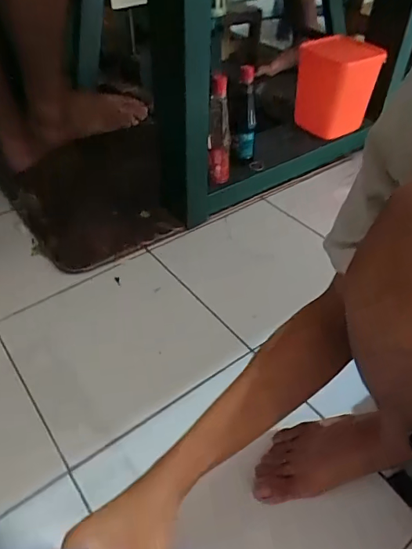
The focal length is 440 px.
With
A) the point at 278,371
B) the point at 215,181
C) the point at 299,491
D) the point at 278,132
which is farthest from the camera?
the point at 278,132

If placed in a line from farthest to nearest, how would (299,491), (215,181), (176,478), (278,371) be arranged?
(215,181)
(299,491)
(278,371)
(176,478)

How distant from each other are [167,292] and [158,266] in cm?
6.2

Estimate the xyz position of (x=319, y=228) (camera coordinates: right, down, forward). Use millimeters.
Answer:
(260, -104, 1004)

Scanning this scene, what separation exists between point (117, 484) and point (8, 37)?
77.8 cm

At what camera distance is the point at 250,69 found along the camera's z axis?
2.645 ft

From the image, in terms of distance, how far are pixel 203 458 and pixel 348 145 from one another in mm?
851

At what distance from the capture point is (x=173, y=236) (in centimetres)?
86.2

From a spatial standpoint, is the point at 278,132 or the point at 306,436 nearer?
the point at 306,436

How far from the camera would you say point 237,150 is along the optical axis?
0.89 m

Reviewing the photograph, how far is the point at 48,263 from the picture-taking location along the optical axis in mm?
809

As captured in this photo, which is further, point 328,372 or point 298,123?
point 298,123

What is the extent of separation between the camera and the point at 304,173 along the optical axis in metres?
0.99

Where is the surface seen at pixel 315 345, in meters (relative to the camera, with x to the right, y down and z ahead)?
(0.107, 0.070, 0.431)

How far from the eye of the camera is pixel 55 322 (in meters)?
0.70

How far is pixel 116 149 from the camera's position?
0.98 m

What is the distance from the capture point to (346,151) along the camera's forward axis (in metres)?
1.02

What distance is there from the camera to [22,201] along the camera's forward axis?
39.72 inches

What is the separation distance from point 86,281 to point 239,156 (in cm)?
40.1

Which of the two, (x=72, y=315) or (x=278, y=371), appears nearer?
(x=278, y=371)

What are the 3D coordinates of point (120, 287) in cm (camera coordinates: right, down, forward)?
(-15.0, 2.3, 76.7)

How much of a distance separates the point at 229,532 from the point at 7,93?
980 millimetres

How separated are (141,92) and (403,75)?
0.65 m
